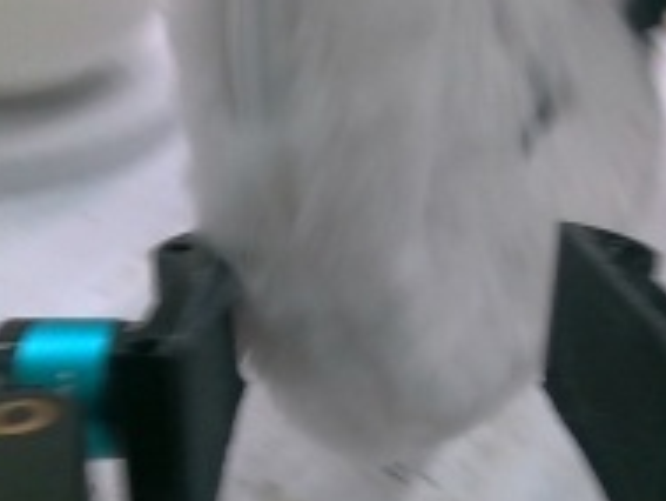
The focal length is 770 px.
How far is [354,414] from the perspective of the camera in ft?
0.409

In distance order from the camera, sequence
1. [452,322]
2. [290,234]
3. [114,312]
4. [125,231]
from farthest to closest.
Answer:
[125,231]
[114,312]
[452,322]
[290,234]

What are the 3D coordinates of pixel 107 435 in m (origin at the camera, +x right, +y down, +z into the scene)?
(-0.024, 0.020, 0.081)

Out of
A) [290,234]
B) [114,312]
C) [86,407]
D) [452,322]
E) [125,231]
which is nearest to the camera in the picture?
[86,407]

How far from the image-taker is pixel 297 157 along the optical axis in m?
0.096

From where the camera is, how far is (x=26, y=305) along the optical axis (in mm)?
216

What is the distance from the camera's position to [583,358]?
103mm

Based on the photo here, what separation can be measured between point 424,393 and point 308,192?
5.3 cm

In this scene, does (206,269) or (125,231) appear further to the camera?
(125,231)

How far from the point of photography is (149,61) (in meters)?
0.324

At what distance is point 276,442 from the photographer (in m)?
0.191

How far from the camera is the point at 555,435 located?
0.682 ft

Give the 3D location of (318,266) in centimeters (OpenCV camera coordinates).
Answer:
(-0.2, 0.2, 10.2)

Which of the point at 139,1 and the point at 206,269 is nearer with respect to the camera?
the point at 206,269

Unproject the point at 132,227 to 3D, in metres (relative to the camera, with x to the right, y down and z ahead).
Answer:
(-0.067, -0.008, 0.253)

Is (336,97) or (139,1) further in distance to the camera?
(139,1)

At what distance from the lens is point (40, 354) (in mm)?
81

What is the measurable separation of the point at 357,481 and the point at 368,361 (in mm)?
72

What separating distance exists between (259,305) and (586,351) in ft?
0.147

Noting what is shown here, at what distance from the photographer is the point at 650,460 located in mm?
85

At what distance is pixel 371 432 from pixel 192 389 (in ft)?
0.190

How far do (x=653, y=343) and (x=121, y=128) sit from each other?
22.9 centimetres

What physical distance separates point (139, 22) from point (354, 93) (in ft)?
0.638
